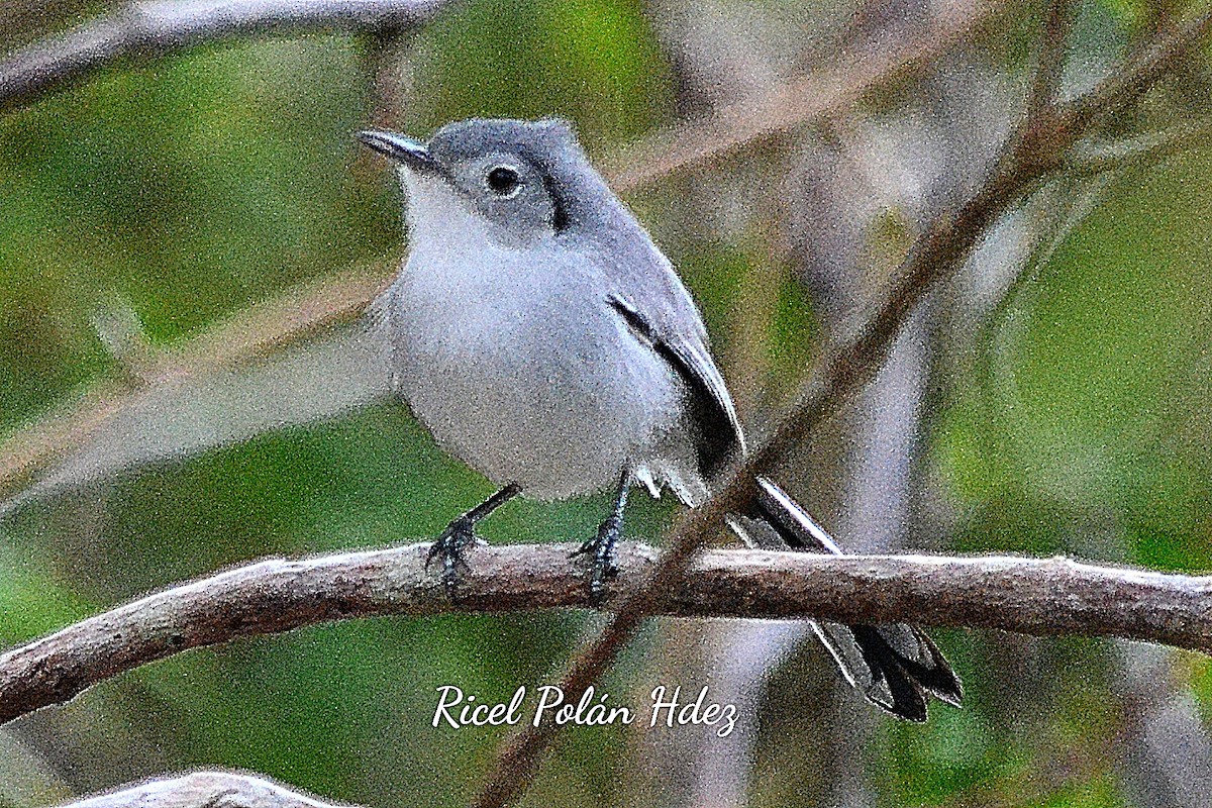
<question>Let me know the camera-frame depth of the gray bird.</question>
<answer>28.6 centimeters</answer>
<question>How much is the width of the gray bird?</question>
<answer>4.6 centimeters</answer>
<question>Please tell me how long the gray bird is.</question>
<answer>10.0 centimeters</answer>
